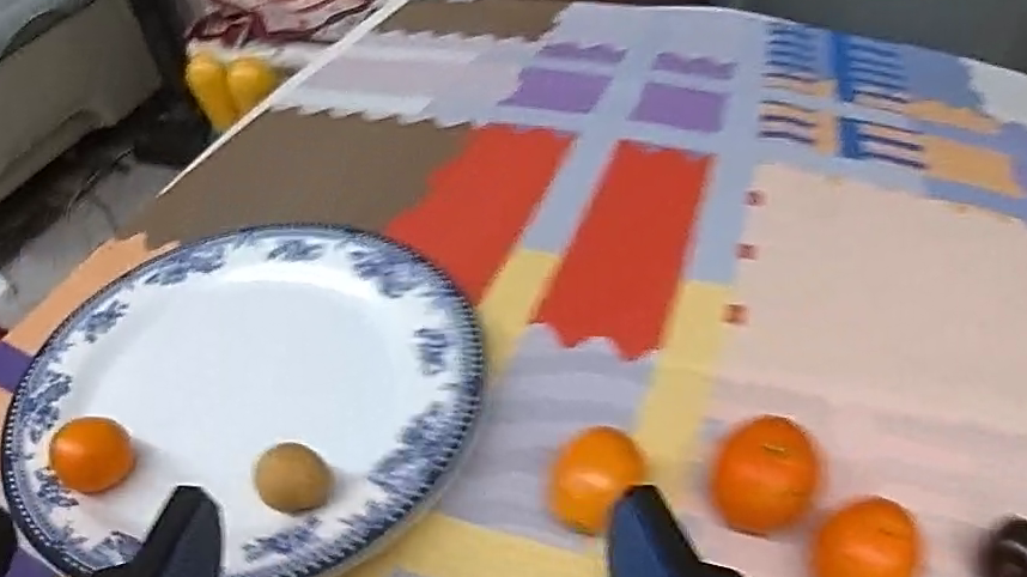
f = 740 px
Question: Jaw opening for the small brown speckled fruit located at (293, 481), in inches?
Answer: Approximately 1.1 inches.

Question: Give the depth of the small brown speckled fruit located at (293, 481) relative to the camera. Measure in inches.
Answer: Depth: 9.9 inches.

